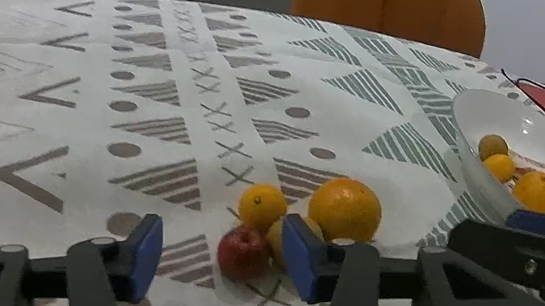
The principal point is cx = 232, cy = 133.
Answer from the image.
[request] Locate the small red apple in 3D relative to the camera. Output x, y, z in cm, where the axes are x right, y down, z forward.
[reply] (0.8, 5.6, 17.7)
